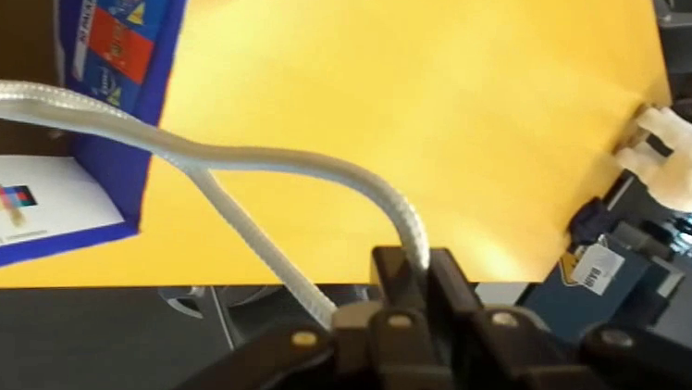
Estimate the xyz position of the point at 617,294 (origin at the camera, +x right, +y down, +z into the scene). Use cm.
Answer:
(173.9, 63.9, 452.5)

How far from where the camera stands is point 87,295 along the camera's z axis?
2.106m

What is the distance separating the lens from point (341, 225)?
1.176 meters

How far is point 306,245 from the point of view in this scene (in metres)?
1.123

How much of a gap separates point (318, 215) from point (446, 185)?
0.452 m

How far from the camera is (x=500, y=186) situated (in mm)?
1782

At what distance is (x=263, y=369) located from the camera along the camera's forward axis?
4.33 inches

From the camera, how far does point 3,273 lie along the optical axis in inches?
25.35

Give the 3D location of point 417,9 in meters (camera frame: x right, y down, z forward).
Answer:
(0.099, -0.260, 0.967)

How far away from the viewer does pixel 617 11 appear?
1693 millimetres

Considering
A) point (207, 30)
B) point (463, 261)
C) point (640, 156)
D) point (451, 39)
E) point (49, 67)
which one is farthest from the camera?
point (640, 156)

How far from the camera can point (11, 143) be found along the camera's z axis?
42.0 cm

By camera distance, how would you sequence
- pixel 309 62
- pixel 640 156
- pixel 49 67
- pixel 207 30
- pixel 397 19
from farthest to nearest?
1. pixel 640 156
2. pixel 397 19
3. pixel 309 62
4. pixel 207 30
5. pixel 49 67

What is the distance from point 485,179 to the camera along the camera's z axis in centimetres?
164.7

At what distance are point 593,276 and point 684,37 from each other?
237.7 centimetres

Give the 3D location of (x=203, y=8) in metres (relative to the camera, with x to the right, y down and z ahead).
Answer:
(-0.140, -0.183, 0.659)

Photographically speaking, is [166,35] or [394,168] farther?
[394,168]

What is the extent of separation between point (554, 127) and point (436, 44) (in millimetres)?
877

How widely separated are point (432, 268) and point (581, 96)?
183.5 centimetres

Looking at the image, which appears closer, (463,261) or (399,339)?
(399,339)

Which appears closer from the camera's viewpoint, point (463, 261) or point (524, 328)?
point (524, 328)

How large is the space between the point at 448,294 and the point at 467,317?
0.49 inches

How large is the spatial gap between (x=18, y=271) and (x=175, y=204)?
19.4 cm
